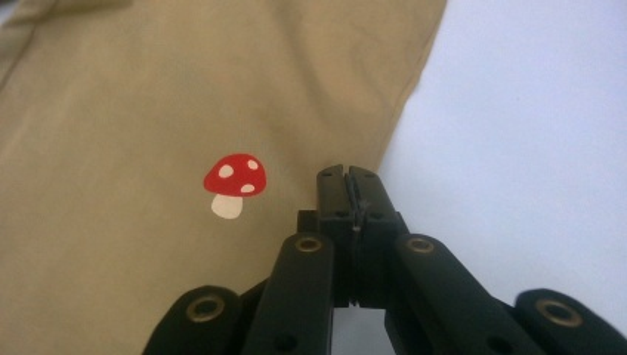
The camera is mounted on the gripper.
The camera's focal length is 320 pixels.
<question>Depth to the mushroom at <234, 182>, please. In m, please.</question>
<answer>Approx. 0.135 m.</answer>
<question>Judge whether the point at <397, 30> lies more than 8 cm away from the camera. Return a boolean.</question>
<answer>True</answer>
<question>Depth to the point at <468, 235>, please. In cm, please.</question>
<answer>Approx. 13.8 cm.</answer>
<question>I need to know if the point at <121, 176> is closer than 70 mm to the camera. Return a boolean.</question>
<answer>False</answer>
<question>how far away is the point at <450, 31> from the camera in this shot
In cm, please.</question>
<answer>Approx. 18.6 cm.</answer>
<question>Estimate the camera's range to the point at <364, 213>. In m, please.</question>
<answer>Approx. 0.081 m.</answer>
